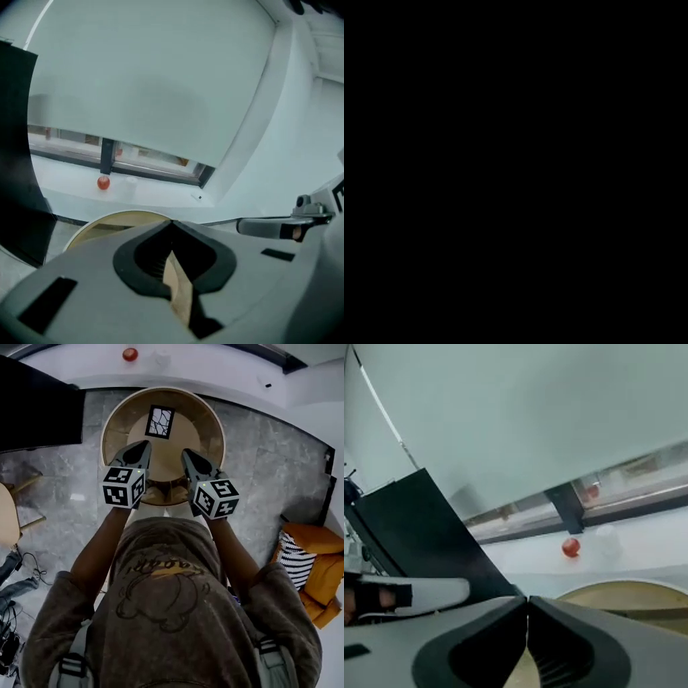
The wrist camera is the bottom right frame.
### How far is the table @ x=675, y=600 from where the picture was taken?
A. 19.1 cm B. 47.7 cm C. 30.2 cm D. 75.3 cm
C

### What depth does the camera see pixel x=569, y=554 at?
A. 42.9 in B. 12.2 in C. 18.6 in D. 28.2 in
D

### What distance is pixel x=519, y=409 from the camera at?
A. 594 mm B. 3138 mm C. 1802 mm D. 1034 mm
A

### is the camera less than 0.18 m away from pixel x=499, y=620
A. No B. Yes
B

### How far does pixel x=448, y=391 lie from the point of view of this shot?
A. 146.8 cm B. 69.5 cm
B

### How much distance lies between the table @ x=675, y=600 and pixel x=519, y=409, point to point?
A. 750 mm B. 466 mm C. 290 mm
A

